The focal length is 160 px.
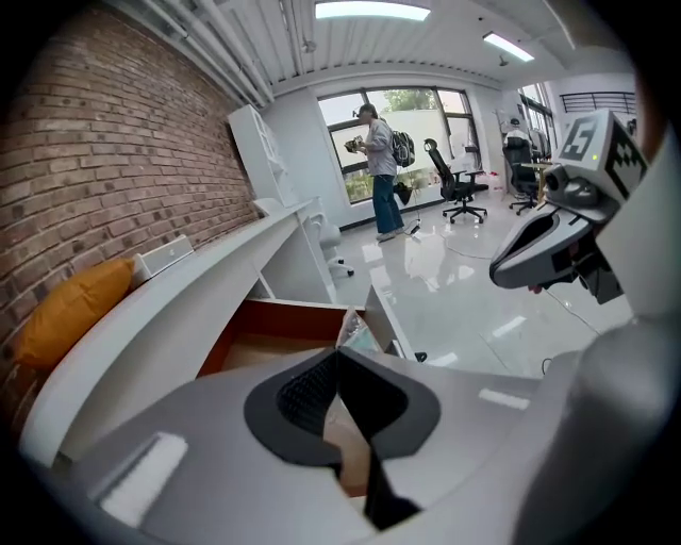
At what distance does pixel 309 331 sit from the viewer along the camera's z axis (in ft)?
1.098

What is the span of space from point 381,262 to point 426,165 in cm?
291.3

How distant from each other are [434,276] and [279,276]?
111.1 centimetres

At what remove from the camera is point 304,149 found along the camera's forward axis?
2301 millimetres

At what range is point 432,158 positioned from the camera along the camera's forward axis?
168.5cm

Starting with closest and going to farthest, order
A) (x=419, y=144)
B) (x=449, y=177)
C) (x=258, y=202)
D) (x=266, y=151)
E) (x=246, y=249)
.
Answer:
(x=246, y=249) → (x=258, y=202) → (x=266, y=151) → (x=449, y=177) → (x=419, y=144)

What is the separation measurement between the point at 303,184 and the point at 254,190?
1330 mm

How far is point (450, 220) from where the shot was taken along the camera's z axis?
1.854 metres

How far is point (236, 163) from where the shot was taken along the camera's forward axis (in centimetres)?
126.8

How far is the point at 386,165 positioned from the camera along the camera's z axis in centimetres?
157.5

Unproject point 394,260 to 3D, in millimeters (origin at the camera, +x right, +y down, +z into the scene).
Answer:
(573, -96, 1524)

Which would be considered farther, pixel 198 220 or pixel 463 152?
pixel 463 152

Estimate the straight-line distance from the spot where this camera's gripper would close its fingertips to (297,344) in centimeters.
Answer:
26.3

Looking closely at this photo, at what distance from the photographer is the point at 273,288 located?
88.2cm

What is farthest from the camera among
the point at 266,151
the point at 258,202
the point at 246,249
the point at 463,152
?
the point at 463,152

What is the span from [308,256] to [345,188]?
233.6 centimetres

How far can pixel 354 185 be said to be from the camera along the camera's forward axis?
289.0 cm

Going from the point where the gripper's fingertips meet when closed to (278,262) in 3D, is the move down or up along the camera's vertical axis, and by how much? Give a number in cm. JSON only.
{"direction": "up", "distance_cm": 9.3}

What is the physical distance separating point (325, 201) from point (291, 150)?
3.492ft

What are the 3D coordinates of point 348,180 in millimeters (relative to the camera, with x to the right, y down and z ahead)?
(236, -1719, 2832)

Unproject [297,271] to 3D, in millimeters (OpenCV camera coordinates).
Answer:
(-211, 11, 856)

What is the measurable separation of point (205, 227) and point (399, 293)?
1337mm

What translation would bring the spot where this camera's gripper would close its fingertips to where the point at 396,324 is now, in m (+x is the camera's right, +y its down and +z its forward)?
(0.074, 0.020, 0.093)

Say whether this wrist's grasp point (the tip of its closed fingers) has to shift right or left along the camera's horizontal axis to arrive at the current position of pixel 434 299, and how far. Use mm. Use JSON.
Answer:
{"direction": "right", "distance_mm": 634}

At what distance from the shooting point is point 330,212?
9.219ft

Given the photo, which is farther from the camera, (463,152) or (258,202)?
(463,152)

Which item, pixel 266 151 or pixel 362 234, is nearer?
pixel 266 151
